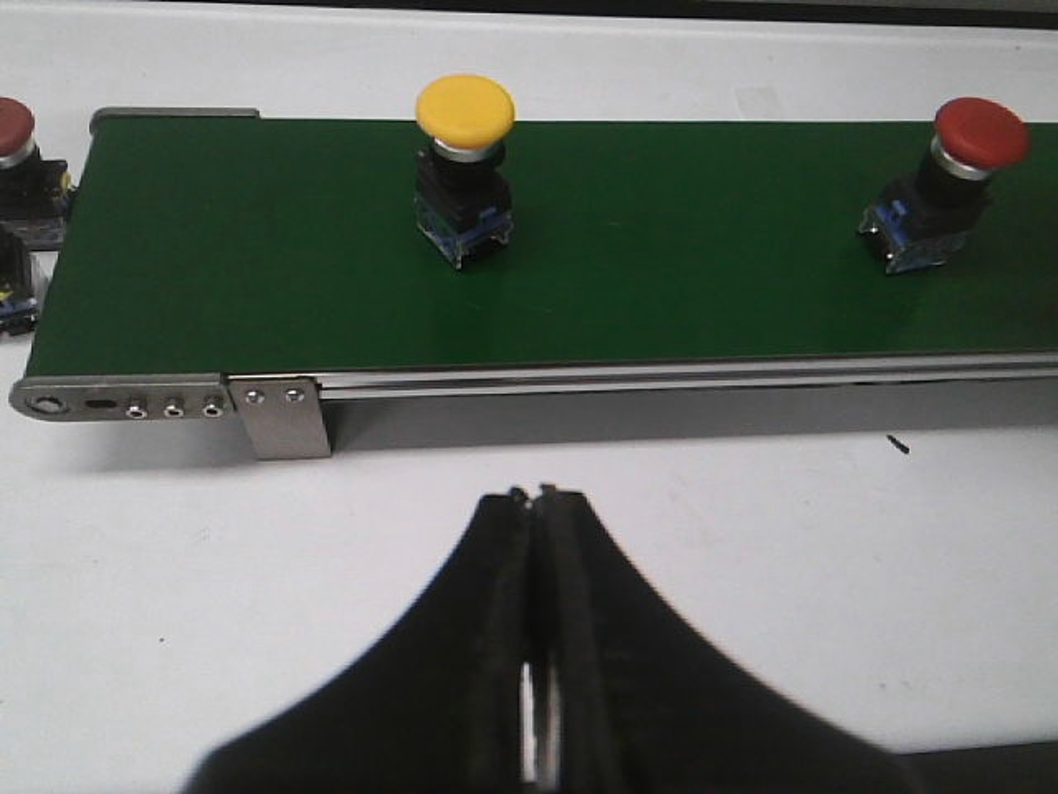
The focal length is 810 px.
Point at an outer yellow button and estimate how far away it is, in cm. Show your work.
Position in the image: (465, 111)
Edges: (417, 111), (513, 111)
Apparent size = 513 - 417 = 96 px
True size: about 3.6 cm
Distance = focal length * true size / apparent size = 810 * 3.6 / 96 = 30.4 cm
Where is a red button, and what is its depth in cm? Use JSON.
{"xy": [979, 131], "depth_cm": 32.7}
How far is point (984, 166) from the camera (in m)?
0.325
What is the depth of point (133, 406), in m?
0.319
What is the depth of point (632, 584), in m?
0.090
